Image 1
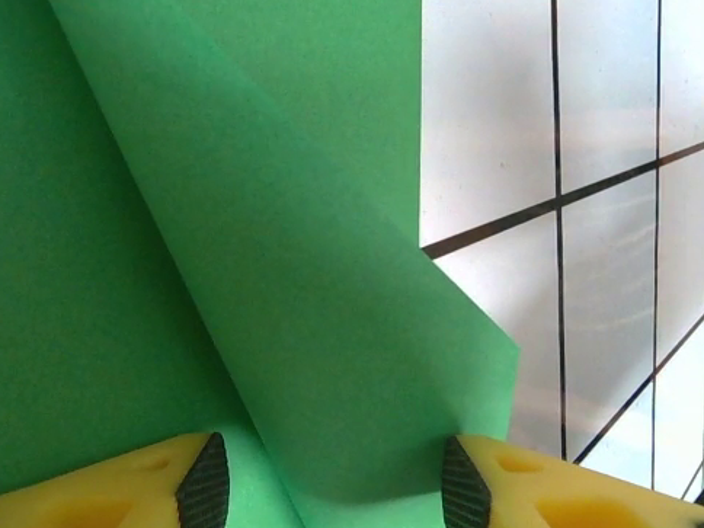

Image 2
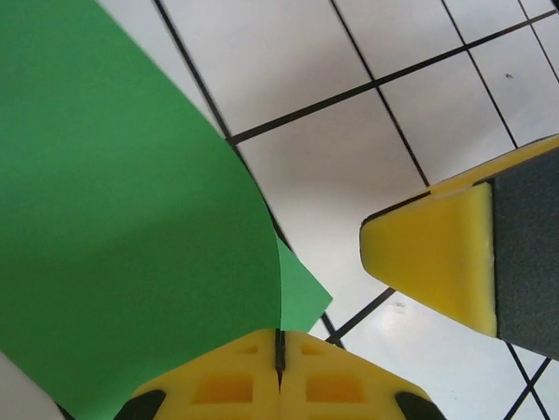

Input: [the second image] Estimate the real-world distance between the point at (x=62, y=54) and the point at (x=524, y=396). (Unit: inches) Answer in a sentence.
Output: I'd say 11.5 inches.
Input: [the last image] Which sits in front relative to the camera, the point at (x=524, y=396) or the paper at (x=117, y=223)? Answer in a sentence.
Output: The paper at (x=117, y=223) is nearer the lens.
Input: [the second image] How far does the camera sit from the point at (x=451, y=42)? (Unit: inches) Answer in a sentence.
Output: It's roughly 10.1 inches from the lens.
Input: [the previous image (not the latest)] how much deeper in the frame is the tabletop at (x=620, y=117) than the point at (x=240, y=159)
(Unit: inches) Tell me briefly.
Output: By about 5.7 inches.
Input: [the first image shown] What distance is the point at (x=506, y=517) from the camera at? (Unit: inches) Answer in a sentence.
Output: Its depth is about 2.6 inches.
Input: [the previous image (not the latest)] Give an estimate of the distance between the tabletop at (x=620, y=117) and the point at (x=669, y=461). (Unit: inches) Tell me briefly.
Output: Around 7.9 inches.
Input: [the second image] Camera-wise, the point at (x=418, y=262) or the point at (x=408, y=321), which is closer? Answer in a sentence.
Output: I'd say the point at (x=418, y=262).
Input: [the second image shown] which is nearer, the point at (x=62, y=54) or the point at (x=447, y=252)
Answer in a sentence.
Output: It looks like the point at (x=447, y=252) is nearer.
